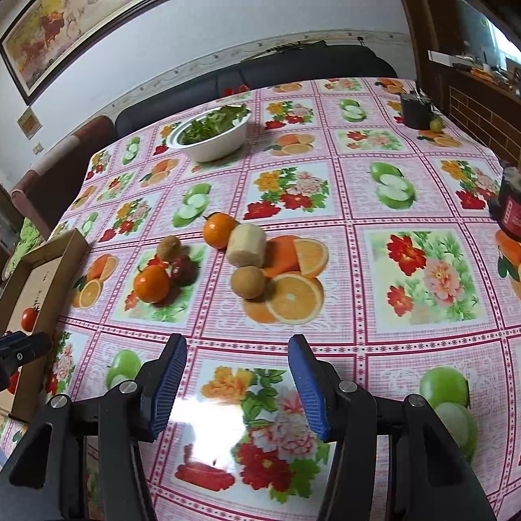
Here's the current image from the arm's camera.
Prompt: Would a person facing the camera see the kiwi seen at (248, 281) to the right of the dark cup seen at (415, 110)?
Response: yes

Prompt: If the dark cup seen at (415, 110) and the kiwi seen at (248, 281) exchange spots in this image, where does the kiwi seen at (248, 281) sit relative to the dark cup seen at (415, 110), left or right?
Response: right

